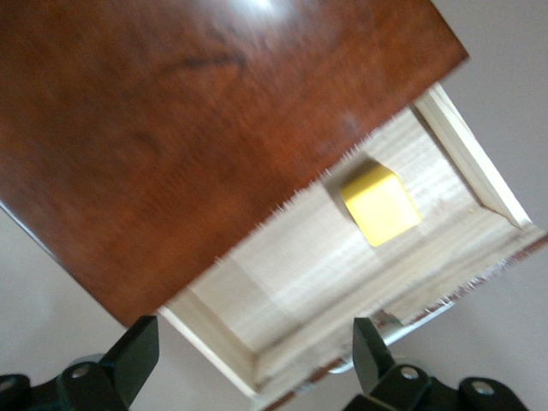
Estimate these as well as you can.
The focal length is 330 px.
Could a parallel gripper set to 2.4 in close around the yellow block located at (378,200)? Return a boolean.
True
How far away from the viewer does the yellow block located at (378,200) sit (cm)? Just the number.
28.5
